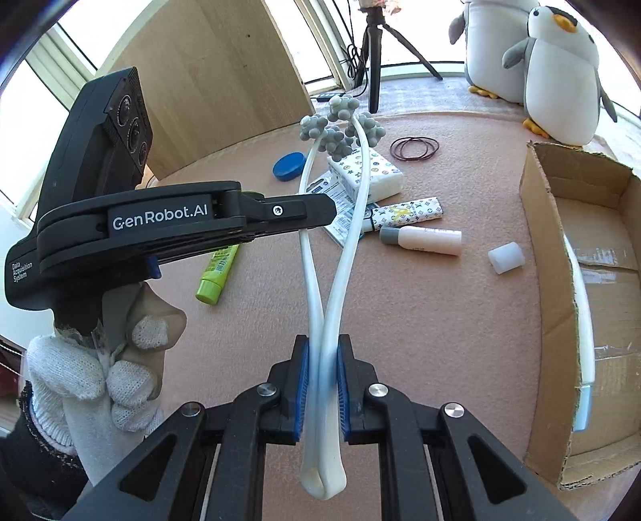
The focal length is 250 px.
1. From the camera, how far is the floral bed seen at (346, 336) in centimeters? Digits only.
not in frame
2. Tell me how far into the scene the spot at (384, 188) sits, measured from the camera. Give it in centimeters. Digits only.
22.2
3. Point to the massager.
(341, 280)
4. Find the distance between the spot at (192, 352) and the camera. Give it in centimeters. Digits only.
24.9
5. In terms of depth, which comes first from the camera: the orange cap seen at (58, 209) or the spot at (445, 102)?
not in frame
